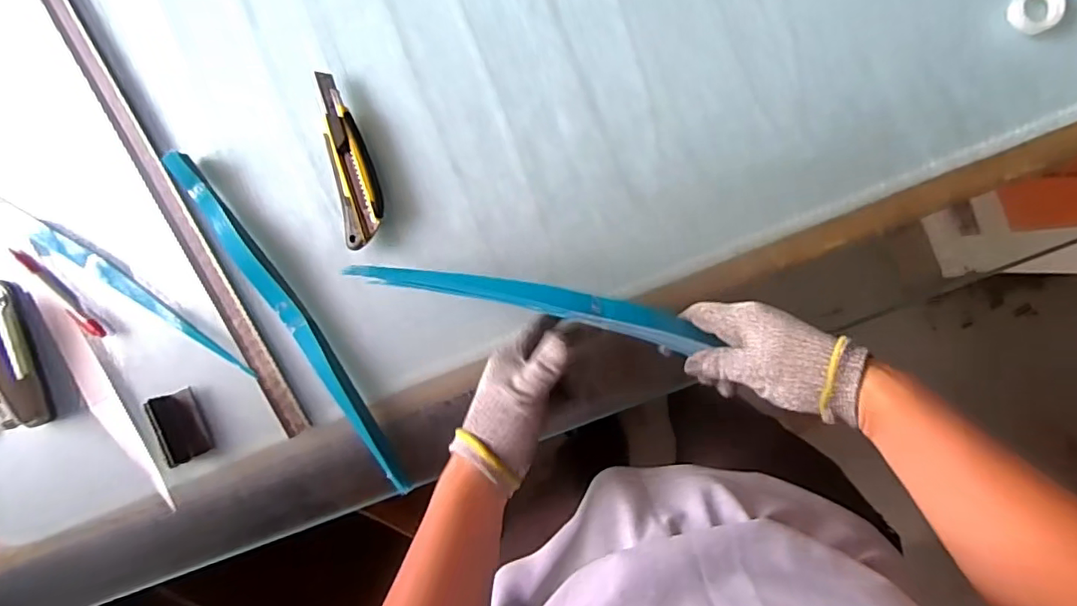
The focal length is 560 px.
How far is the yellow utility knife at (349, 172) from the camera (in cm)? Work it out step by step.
Edges: (328, 72), (363, 248)
Real size parallel to the image plane ≈ 16.6 cm
Size in the image = √((363 − 328)² + (248 − 72)²) = 179 px
Distance from the camera = focal length × real size ÷ size in the image = 560 × 16.6 ÷ 179 = 51.9 cm
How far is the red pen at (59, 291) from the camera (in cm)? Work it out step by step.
Edges: (19, 250), (102, 337)
Real size parallel to the image plane ≈ 11.9 cm
Size in the image = √((102 − 19)² + (337 − 250)²) = 120 px
Distance from the camera = focal length × real size ÷ size in the image = 560 × 11.9 ÷ 120 = 55.5 cm
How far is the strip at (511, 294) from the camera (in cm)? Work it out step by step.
Edges: (375, 265), (722, 346)
Real size parallel to the image plane ≈ 28.1 cm
Size in the image = √((722 − 375)² + (346 − 265)²) = 356 px
Distance from the camera = focal length × real size ÷ size in the image = 560 × 28.1 ÷ 356 = 44.2 cm
